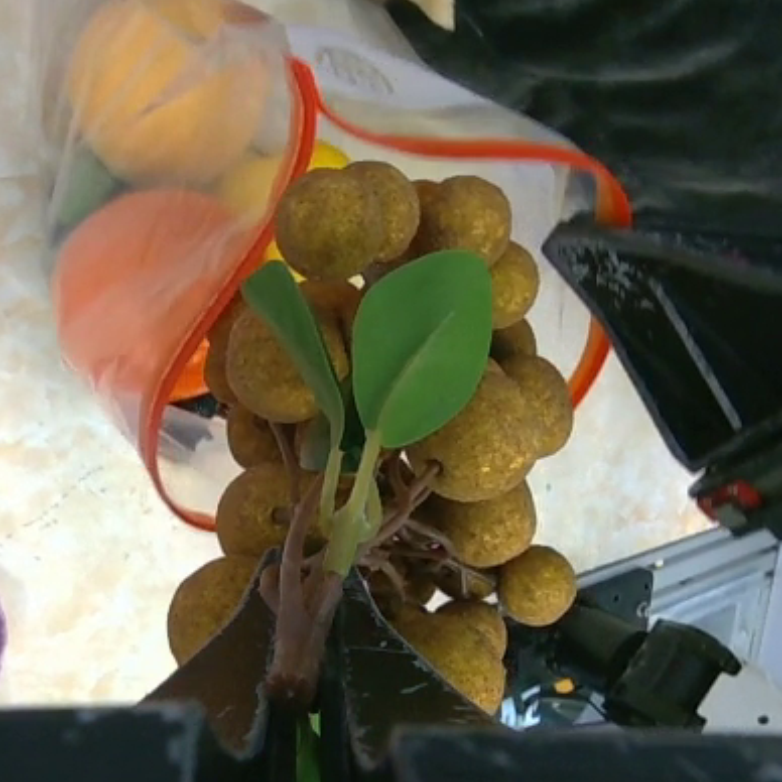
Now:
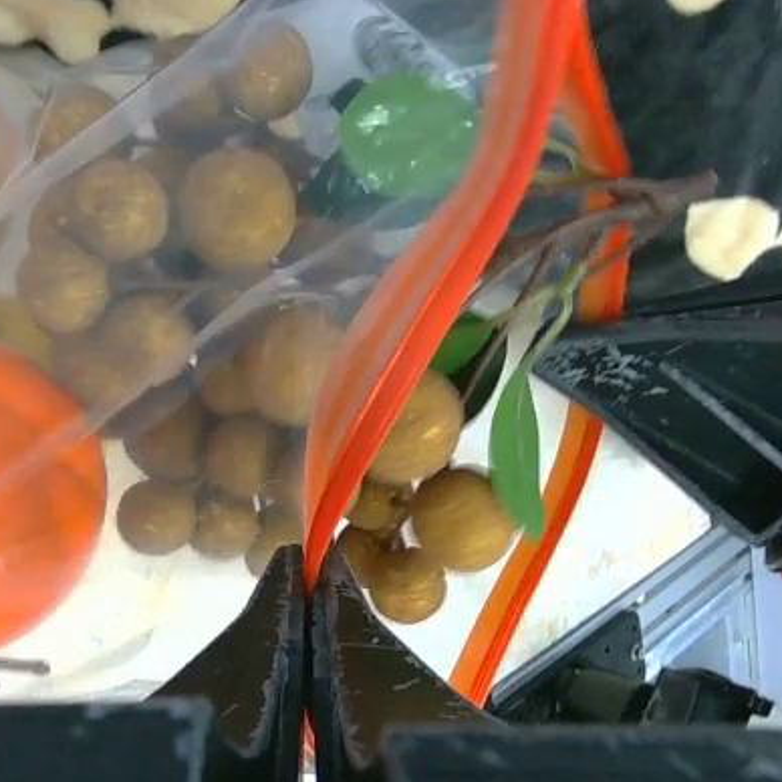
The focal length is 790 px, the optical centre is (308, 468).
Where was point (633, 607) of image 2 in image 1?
[650, 568]
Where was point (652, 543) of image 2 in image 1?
[683, 512]
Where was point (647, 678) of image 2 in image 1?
[648, 628]
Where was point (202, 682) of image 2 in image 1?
on the gripper
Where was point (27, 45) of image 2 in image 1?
out of view
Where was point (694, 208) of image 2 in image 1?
out of view
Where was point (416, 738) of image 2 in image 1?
on the gripper
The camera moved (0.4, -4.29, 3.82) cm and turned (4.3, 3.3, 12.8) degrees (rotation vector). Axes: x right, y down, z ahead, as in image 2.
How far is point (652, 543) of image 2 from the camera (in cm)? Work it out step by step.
In image 1: (683, 512)
Lens distortion: small
Corrected for the turn = (683, 512) rotated by (-4.3, -3.3, -12.8) degrees = (637, 492)
Shift in y = 492 − 543 = -51 px
Pixels from centre = 492 − 468 = 24 px
Depth = (focal length × move down − pixels from centre × move ahead) / shift = (790 × (-4.29) − 24 × 3.82) / (-51) = (-3389.1 − 91.68) / (-51) = -3480.78 / (-51) = 68.3 cm
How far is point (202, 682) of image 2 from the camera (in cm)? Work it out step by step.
In image 1: it moves with the camera, so can't triangulate
Estimated depth ≈ 8.6 cm
